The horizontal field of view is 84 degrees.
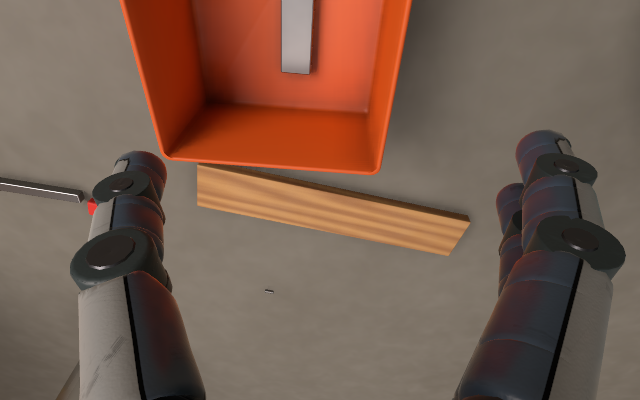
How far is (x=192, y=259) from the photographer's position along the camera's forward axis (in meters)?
0.665

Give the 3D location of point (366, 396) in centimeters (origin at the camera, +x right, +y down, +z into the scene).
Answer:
(13.0, 54.8, 98.6)

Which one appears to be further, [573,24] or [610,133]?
[610,133]

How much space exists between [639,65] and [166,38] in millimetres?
517

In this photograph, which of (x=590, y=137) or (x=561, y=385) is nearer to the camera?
(x=561, y=385)

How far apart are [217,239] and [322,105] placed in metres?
0.318

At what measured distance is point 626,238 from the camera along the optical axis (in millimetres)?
569

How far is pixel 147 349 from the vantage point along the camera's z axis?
0.199 feet

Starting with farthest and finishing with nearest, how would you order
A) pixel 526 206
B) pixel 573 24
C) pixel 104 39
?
1. pixel 104 39
2. pixel 573 24
3. pixel 526 206

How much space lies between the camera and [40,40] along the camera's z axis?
1.406ft

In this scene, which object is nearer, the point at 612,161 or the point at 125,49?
the point at 125,49

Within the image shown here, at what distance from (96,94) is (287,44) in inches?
10.69

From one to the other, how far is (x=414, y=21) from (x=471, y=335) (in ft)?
2.159

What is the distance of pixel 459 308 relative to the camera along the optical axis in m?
0.710

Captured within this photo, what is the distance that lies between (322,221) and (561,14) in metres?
0.390

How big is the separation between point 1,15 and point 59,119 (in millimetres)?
132

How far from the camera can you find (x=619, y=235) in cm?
56.6

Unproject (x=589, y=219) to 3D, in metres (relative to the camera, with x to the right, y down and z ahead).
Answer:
(0.056, 0.004, 0.073)

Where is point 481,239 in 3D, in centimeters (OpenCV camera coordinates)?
(26.9, 6.6, 58.9)

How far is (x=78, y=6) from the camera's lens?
0.402 metres

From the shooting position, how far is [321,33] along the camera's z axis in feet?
1.311

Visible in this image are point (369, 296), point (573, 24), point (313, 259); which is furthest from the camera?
point (369, 296)

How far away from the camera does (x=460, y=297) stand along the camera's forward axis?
2.257 ft
